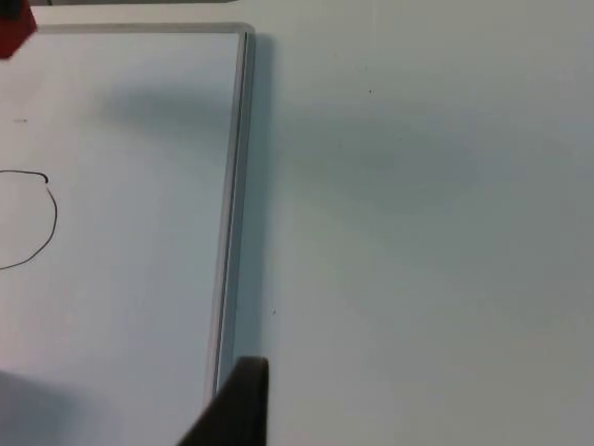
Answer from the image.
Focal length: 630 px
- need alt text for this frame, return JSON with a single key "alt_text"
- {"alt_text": "A framed white board with a curved dark line on it, lying on a plain pale surface, with a blurry dark shape at the bottom edge."}
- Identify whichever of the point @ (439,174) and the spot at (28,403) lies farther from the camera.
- The point @ (439,174).
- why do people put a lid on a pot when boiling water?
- It traps heat so the water boils faster.
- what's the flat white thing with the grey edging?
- Looks like a whiteboard.
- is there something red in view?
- Yes, at the top left.
